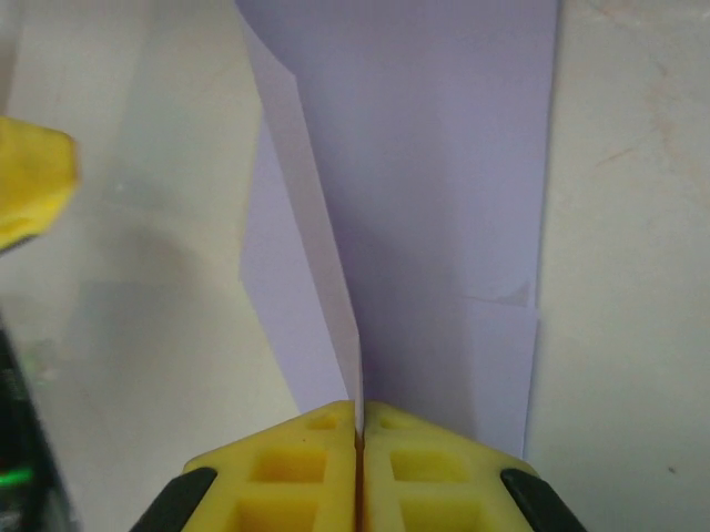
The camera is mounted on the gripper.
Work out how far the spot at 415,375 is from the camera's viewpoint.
3.9 inches
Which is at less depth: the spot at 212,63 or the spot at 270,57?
The spot at 270,57
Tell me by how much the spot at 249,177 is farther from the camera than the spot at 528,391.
2.7 inches
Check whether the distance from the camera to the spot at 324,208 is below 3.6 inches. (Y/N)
N
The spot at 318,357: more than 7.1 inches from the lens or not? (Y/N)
N
